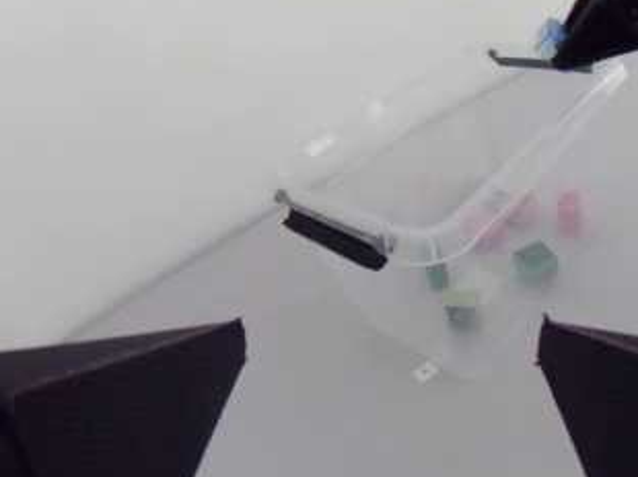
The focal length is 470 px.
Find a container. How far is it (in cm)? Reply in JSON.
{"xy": [447, 188], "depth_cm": 49.3}
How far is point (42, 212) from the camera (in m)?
0.480
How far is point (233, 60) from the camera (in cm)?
56.0
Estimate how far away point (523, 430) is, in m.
0.304
